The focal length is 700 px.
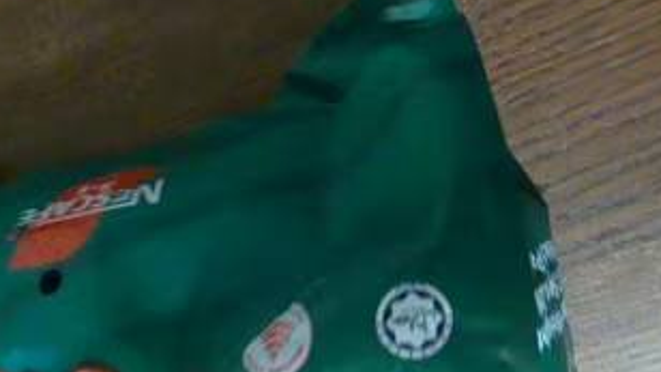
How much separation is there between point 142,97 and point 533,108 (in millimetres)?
109

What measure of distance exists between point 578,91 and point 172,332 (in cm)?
11.8

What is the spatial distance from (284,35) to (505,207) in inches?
3.61

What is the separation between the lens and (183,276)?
14.0 centimetres

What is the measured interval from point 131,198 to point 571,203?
11.2 cm

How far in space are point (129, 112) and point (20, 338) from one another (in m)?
0.083

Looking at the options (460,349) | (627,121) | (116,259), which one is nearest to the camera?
(460,349)

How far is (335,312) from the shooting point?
12.3 centimetres

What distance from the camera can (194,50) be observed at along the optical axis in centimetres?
19.7

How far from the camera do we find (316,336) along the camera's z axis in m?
0.122

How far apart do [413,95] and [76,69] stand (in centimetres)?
11.2

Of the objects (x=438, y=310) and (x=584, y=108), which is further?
(x=584, y=108)

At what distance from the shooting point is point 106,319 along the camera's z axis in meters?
0.137

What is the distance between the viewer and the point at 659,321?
0.611ft

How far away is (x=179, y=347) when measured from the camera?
13.3 centimetres

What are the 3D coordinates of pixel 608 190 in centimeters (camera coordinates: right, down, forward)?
(7.2, 0.1, 18.5)

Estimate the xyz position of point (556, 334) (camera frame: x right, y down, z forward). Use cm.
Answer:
(4.1, 2.7, 12.7)

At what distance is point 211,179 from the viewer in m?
0.153

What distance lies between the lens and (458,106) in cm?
13.7

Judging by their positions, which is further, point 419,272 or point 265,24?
point 265,24

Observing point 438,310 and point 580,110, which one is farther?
point 580,110

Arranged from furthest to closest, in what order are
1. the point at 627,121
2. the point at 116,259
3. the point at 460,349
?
1. the point at 627,121
2. the point at 116,259
3. the point at 460,349

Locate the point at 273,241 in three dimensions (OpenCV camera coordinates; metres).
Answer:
(-0.012, 0.011, 0.141)
